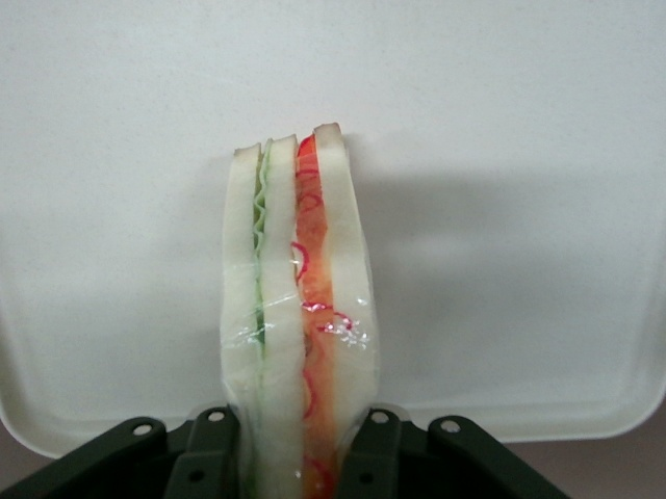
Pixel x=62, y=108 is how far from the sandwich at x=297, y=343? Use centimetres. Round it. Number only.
16
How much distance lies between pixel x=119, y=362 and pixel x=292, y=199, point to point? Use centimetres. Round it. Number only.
16
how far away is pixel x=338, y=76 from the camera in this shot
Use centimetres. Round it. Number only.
18
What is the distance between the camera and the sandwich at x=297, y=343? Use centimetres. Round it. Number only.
11
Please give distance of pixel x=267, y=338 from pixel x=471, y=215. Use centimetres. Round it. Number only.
13
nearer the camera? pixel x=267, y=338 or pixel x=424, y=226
pixel x=267, y=338
